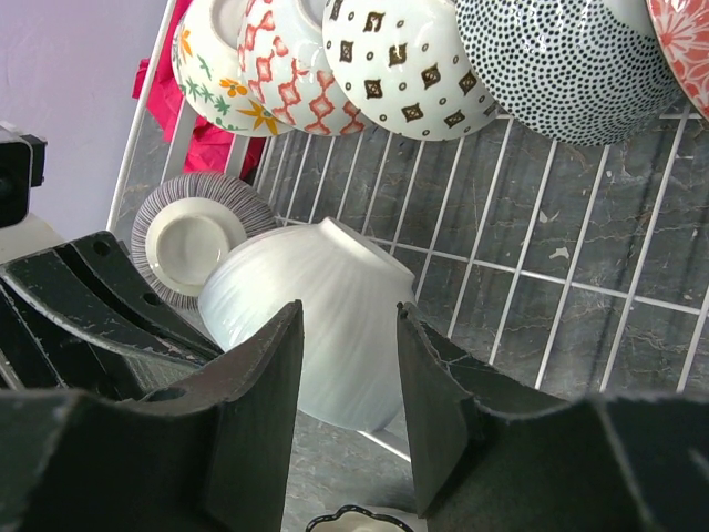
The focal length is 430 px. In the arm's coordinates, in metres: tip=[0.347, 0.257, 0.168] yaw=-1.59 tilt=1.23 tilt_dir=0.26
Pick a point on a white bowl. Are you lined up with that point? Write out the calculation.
White bowl: at (348, 283)
Going straight down, the gripper lands at: (501, 341)
Gap right in the picture ≈ -0.018 m
Gap up in the picture ≈ 0.018 m
Picture right, in the arm's axes = (cos(yaw), sin(yaw)) = (cos(-1.59), sin(-1.59)) = (-0.019, -1.000)
Picture up, in the arm's axes = (-sin(yaw), cos(yaw)) = (1.000, -0.019)
Move = gap right · picture right + gap up · picture up = -0.018 · (-0.019, -1.000) + 0.018 · (1.000, -0.019) = (0.018, 0.018) m
Goal = tip + move = (0.347, 0.257) + (0.018, 0.018) = (0.365, 0.275) m
Distance to move = √(0.018² + 0.018²) = 0.025 m
Lined up (within 0.02 m)? 0.025 ≥ 0.02, so no
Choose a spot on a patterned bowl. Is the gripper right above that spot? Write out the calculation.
Patterned bowl: at (394, 52)
Going straight down, the gripper lands at: (501, 341)
Gap right in the picture ≈ 0.006 m (as if seen from straight overhead; perspective puts the point's pixel left of the landing spot)
Gap up in the picture ≈ 0.123 m
Picture right, in the arm's axes = (cos(yaw), sin(yaw)) = (cos(-1.59), sin(-1.59)) = (-0.019, -1.000)
Picture up, in the arm's axes = (-sin(yaw), cos(yaw)) = (1.000, -0.019)
Move = gap right · picture right + gap up · picture up = 0.006 · (-0.019, -1.000) + 0.123 · (1.000, -0.019) = (0.123, -0.008) m
Goal = tip + move = (0.347, 0.257) + (0.123, -0.008) = (0.470, 0.249) m
Distance to move = √(0.123² + (-0.008)²) = 0.123 m
Lined up (within 0.02 m)? 0.123 ≥ 0.02, so no
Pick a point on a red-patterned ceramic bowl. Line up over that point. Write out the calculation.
Red-patterned ceramic bowl: at (680, 21)
Going straight down, the gripper lands at: (501, 341)
Gap right in the picture ≈ 0.105 m
Gap up in the picture ≈ 0.080 m
Picture right, in the arm's axes = (cos(yaw), sin(yaw)) = (cos(-1.59), sin(-1.59)) = (-0.019, -1.000)
Picture up, in the arm's axes = (-sin(yaw), cos(yaw)) = (1.000, -0.019)
Move = gap right · picture right + gap up · picture up = 0.105 · (-0.019, -1.000) + 0.080 · (1.000, -0.019) = (0.078, -0.107) m
Goal = tip + move = (0.347, 0.257) + (0.078, -0.107) = (0.425, 0.150) m
Distance to move = √(0.078² + (-0.107)²) = 0.132 m
Lined up already (within 0.02 m)? 0.132 ≥ 0.02, so no
